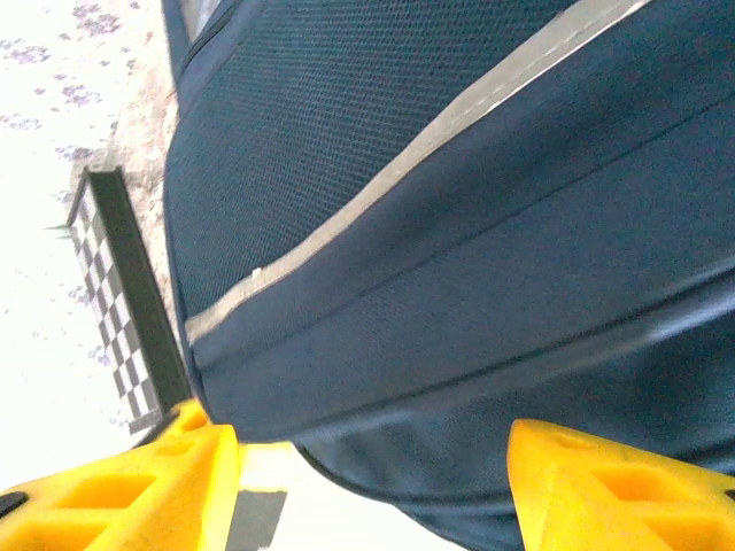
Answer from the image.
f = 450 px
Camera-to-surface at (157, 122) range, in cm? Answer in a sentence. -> From the viewpoint of this photo, the surface at (157, 122) is 51.8 centimeters away.
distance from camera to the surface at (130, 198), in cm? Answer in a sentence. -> The camera sees the surface at (130, 198) at a depth of 61.2 centimeters.
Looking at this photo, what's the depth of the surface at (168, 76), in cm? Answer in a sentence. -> In this image, the depth of the surface at (168, 76) is roughly 47.7 centimeters.
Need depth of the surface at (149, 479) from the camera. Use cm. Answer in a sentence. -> Judging by eye, the surface at (149, 479) is 7.0 centimeters from the camera.
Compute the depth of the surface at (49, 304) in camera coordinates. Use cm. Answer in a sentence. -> Measured from the camera, the surface at (49, 304) is 73.6 centimeters away.
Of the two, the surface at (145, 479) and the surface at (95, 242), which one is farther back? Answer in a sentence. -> Of the two, the surface at (145, 479) and the surface at (95, 242), the farther is the surface at (95, 242).
